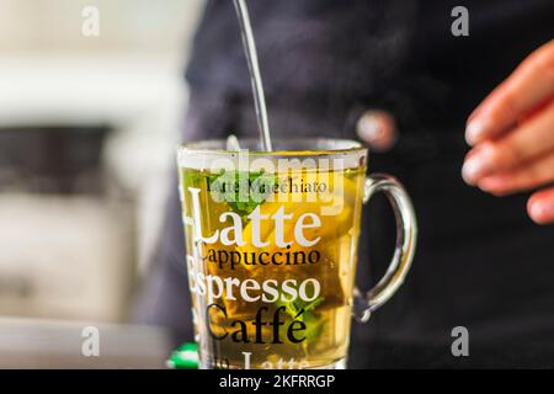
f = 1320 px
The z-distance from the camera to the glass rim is 0.563 meters.
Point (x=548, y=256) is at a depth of 0.853 meters.
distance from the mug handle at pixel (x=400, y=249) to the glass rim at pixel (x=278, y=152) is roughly 0.089 meters
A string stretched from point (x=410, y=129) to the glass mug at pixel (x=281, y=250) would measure 0.300 meters.
